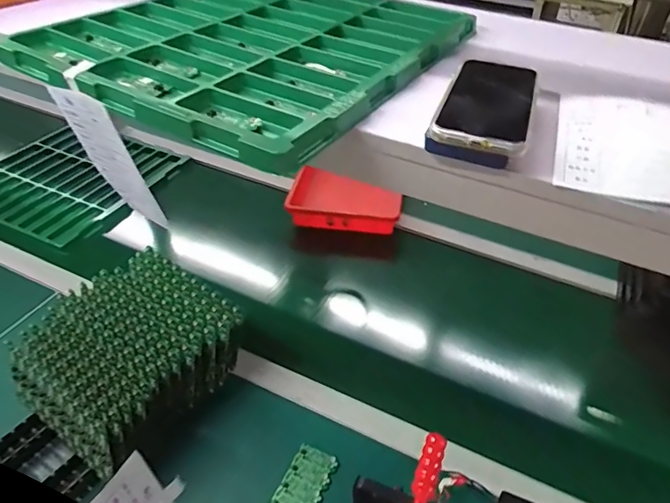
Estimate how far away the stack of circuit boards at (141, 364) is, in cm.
63.1
